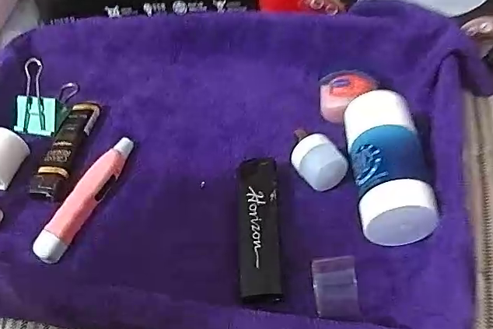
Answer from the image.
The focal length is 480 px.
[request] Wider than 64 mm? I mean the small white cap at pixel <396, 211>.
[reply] No
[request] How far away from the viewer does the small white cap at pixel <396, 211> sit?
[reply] 207 mm
